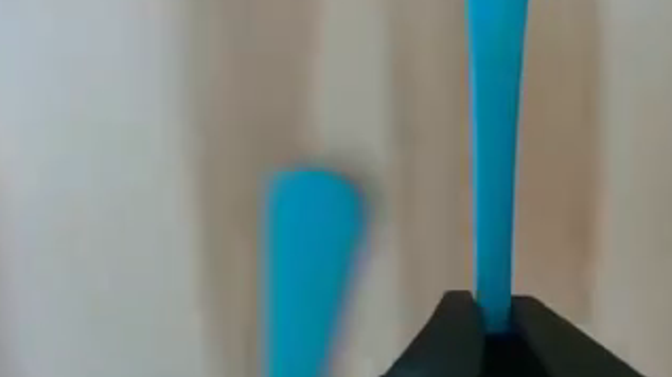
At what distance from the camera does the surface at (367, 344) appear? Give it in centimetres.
That's 15.1 centimetres.
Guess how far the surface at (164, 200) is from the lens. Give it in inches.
6.0 inches from the camera.
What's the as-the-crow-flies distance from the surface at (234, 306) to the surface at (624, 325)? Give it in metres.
About 0.085 metres apart.
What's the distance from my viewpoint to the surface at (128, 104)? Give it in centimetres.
The surface at (128, 104) sits about 14.9 centimetres away.
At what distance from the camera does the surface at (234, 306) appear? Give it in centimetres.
The surface at (234, 306) sits about 15.4 centimetres away.
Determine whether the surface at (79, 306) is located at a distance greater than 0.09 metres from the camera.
Yes.
